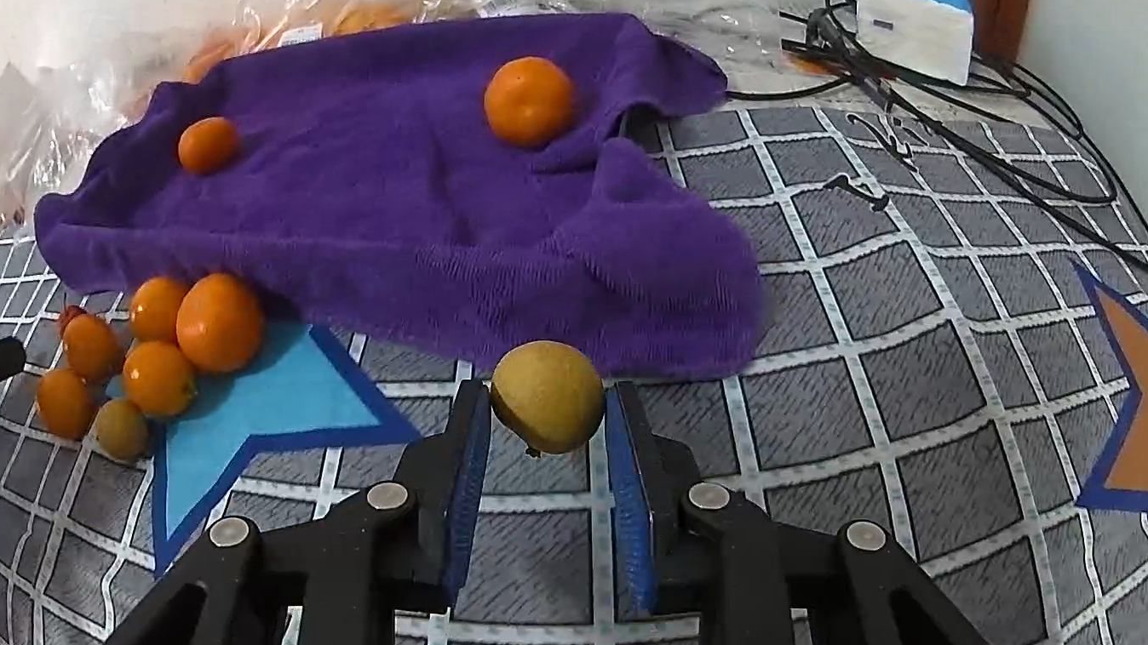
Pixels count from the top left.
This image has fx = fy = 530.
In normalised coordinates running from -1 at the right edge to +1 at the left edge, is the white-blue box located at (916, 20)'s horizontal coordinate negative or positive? negative
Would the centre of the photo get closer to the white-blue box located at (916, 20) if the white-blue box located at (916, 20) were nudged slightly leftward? yes
